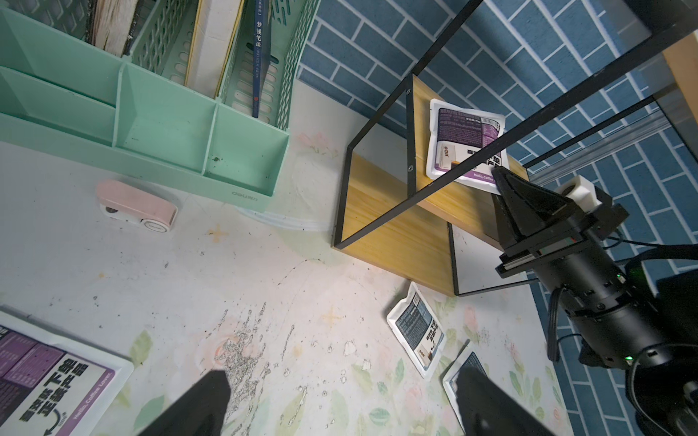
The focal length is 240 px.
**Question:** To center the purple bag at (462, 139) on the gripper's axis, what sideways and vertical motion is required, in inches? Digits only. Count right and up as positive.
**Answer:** (5.8, 1.9)

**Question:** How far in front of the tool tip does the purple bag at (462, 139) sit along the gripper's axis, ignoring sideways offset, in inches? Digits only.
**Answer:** 9.9

